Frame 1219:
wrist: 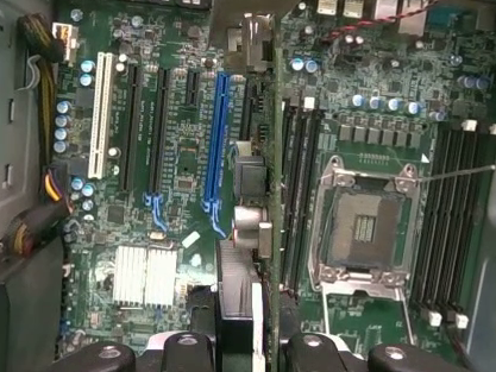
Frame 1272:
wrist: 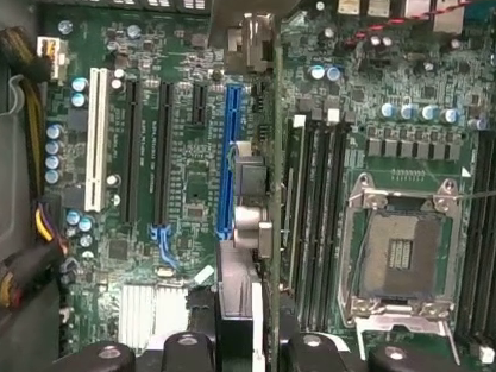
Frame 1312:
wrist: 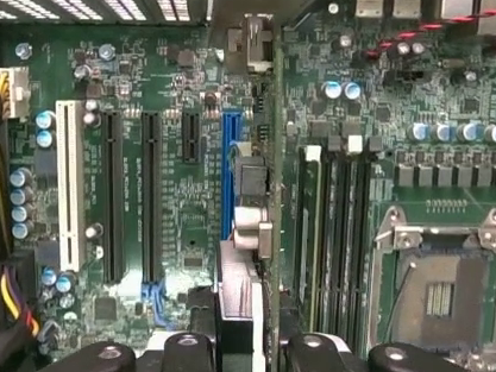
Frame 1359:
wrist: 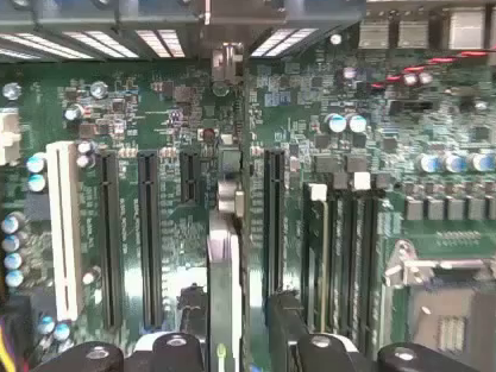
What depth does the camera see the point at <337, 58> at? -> About 226 mm.
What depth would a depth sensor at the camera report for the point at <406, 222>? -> Approximately 245 mm.
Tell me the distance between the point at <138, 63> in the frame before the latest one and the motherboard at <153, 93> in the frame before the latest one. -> 17 mm or so.
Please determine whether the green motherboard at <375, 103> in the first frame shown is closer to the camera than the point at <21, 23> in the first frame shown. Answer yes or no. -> no
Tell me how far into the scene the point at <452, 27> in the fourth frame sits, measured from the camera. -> That's 202 mm.
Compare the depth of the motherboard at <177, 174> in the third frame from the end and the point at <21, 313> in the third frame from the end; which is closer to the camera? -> Looks like the point at <21, 313> in the third frame from the end.
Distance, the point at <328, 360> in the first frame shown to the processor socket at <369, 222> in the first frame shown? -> Estimated: 261 mm.
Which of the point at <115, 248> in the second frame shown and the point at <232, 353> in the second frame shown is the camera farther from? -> Looks like the point at <115, 248> in the second frame shown.
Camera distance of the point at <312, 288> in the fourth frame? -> About 241 mm.
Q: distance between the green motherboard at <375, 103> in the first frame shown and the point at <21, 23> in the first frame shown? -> That's roughly 235 mm.
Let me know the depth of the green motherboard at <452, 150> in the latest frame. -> 240 mm from the camera.
